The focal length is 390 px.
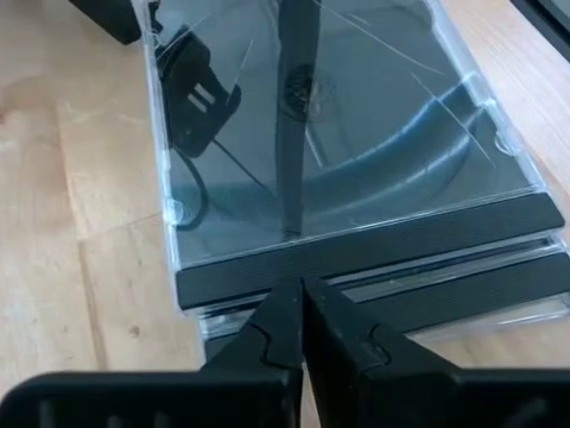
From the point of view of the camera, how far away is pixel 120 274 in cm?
14.0

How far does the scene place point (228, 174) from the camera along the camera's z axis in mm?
148

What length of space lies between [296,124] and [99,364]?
116mm

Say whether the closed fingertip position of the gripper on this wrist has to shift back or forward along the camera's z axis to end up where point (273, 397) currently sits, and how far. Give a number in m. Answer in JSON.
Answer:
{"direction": "back", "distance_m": 0.074}

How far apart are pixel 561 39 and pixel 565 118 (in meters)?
0.048

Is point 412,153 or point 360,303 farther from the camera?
point 412,153

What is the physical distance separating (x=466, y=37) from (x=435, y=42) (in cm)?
2.9

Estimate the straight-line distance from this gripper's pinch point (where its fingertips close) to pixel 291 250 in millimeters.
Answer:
24

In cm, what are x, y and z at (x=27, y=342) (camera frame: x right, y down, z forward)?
(-9.1, 4.6, 12.9)

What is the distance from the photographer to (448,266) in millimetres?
131

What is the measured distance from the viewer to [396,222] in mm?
135

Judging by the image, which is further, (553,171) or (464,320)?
(553,171)

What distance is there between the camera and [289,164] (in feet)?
0.492

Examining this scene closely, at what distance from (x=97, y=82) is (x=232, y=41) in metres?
0.068

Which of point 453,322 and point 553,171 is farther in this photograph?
point 553,171

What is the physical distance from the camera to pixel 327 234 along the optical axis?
0.134m

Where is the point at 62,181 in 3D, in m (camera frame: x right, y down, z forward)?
(-0.095, -0.014, 0.157)

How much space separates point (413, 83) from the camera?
0.162m

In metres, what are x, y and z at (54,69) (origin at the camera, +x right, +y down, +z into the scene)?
(-0.116, -0.072, 0.185)

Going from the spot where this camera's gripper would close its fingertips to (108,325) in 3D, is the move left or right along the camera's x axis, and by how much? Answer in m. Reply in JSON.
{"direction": "left", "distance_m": 0.066}

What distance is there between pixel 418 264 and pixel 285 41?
116 mm

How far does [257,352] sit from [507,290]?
10.1cm

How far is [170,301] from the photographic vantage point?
136mm

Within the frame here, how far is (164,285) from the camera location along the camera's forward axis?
0.454 ft

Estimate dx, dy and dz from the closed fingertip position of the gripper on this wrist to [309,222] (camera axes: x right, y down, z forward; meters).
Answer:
(0.005, -0.017, 0.027)
